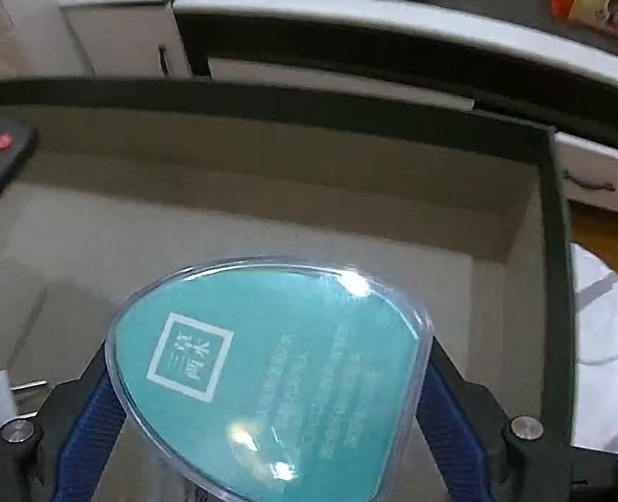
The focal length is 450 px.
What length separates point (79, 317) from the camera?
17.1 cm

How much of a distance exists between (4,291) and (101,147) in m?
0.084

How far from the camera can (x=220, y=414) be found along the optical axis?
8.5cm

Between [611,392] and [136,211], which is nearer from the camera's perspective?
[611,392]

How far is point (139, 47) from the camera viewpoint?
2.988 feet

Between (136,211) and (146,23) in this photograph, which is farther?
(146,23)

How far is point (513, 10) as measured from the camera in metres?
0.759

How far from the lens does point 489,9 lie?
75.7 cm

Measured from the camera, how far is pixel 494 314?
0.541 ft

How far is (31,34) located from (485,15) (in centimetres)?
96.4

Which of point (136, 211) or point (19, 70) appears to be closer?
point (136, 211)

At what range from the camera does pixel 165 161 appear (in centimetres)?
19.3

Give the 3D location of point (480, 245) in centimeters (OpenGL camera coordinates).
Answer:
(7.1, 0.2, -17.8)

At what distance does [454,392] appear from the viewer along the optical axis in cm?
8.9

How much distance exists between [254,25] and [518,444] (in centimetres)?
88.2

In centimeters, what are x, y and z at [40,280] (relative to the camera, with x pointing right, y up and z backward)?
(-12.2, -1.5, -17.9)

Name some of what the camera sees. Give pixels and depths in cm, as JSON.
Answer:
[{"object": "red box", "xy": [617, 0], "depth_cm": 65.3}, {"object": "low dark-topped cabinet", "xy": [424, 18], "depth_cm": 73.5}]

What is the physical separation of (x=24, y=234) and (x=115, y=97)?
8.4 cm
